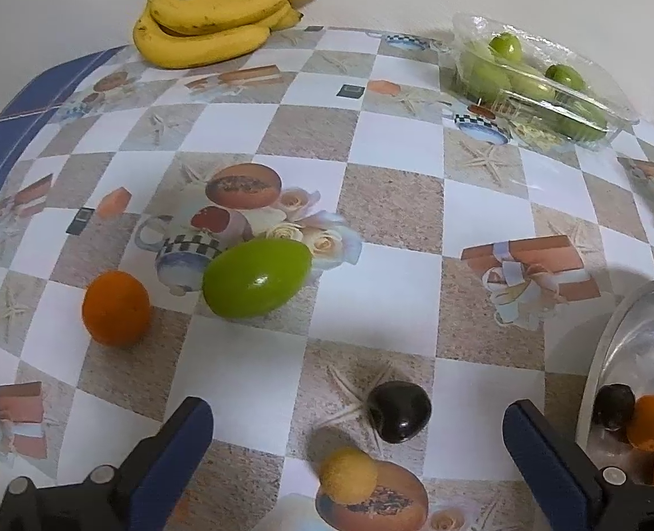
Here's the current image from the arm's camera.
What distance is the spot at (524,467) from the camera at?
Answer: ~79 mm
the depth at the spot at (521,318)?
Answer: ~174 mm
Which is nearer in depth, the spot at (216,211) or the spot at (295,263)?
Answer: the spot at (295,263)
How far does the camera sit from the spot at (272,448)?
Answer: ~145 mm
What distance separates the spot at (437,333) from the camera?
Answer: ~171 mm
